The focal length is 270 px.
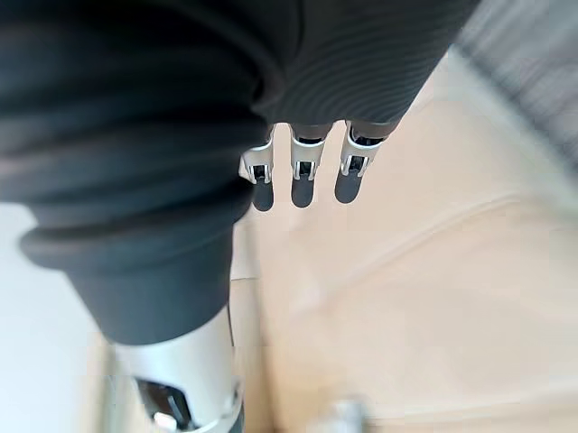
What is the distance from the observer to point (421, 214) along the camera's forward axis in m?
0.33

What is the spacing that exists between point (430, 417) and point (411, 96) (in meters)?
0.32

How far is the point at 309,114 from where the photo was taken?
0.08 m

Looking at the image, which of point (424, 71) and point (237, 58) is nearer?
point (237, 58)

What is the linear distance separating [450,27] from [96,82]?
0.07 meters

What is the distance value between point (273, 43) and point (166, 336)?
69 mm

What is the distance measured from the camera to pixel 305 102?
0.07 metres

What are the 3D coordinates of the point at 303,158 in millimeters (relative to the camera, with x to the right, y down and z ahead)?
(12, -38, 149)

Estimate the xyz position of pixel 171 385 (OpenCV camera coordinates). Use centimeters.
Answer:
(-2.9, 4.2, 7.1)

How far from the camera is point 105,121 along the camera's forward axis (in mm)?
42

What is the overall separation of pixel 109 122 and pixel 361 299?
37.1 cm

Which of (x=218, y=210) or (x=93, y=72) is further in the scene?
(x=218, y=210)

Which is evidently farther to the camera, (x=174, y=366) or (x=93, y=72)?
(x=174, y=366)

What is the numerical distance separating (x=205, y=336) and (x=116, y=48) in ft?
0.21

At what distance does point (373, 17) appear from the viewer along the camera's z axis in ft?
0.18

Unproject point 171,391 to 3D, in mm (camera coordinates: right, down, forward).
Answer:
(-29, 43, 72)

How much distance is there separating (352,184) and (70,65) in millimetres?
154

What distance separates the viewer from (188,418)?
0.07 meters

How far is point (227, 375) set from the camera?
82mm

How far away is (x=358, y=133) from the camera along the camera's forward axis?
5.03 inches

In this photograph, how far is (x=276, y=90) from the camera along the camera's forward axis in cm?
6.1
